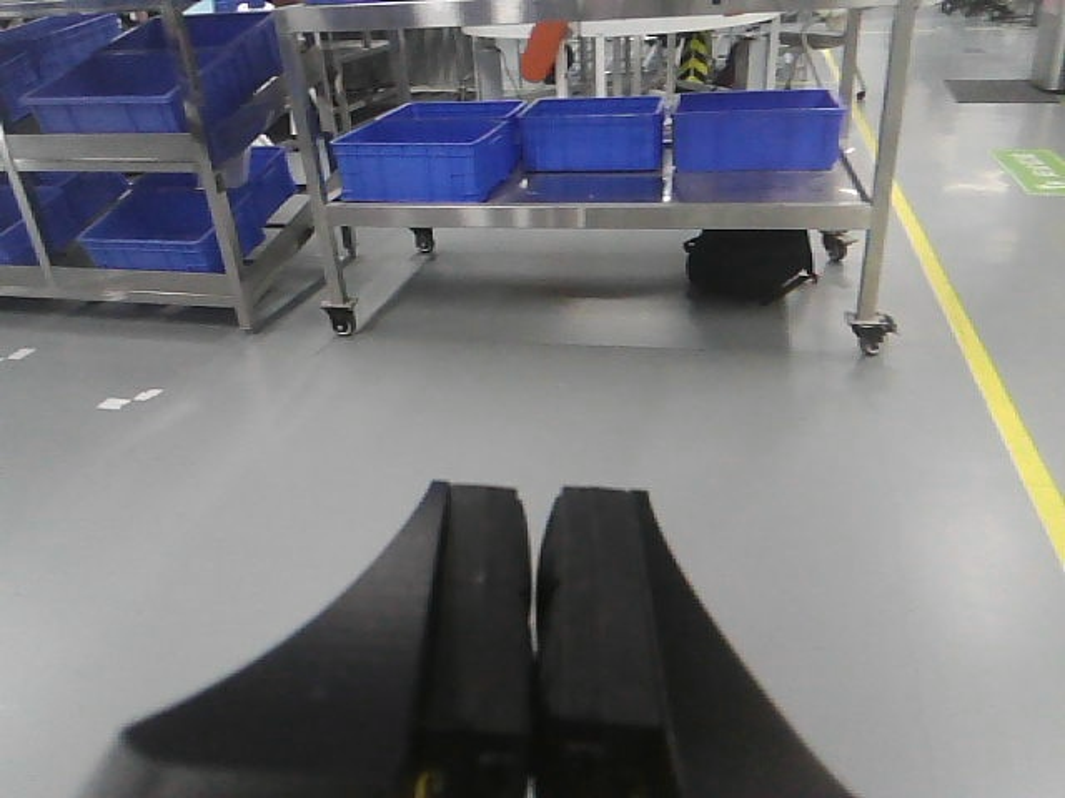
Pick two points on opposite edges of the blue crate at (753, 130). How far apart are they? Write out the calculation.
Real size ≈ 42.2 cm
Opposite edges: (674, 130), (839, 130)
Size in pixels = 839 − 674 = 165 px
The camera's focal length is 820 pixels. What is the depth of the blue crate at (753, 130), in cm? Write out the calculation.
Distance = focal length × real size ÷ size in pixels = 820 × 42.2 ÷ 165 = 209.7 cm
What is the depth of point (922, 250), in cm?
265.2
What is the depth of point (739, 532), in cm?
149.0
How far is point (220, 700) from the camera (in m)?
0.071
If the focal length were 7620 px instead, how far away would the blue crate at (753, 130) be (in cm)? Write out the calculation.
Distance = focal length × real size ÷ size in pixels = 7620 × 42.2 ÷ 165 = 1948.9 cm
